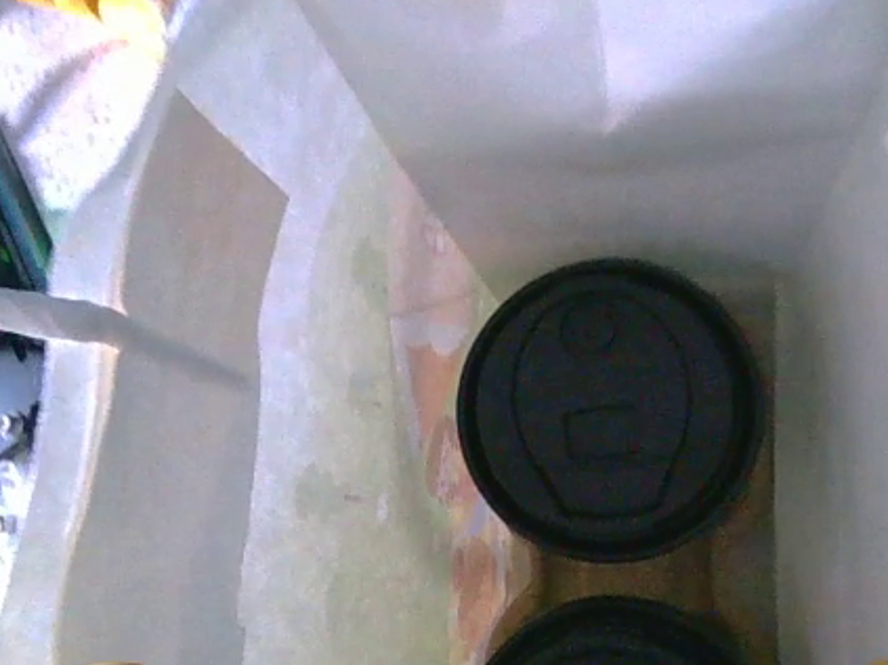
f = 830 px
[request] Grasp planning: width of the round black plastic lid at column 607, row 397? Give it in cm.
[reply] Just about 8.3 cm.
[request] the depth at the round black plastic lid at column 607, row 397? Give it in cm.
[reply] The depth is 22.7 cm.
